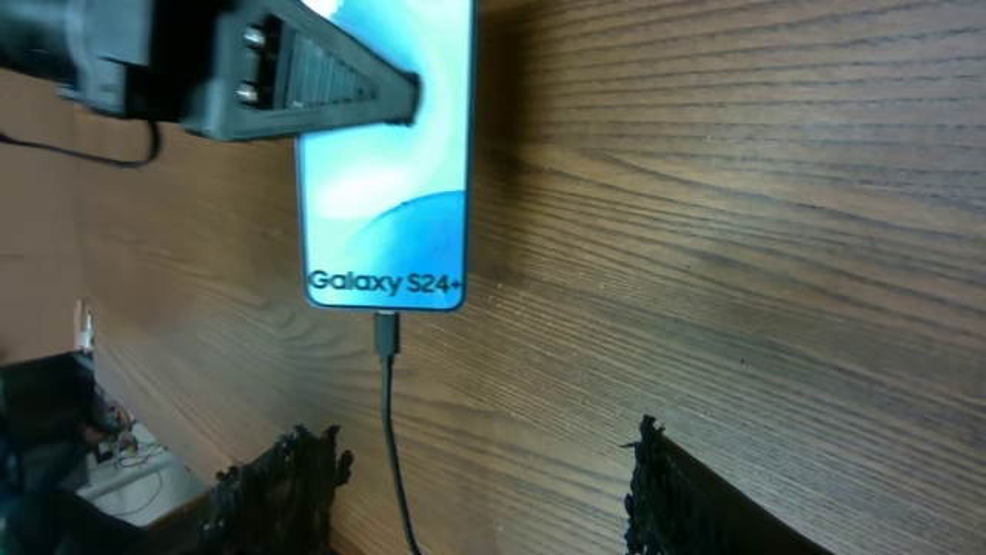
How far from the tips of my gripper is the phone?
14.8 cm
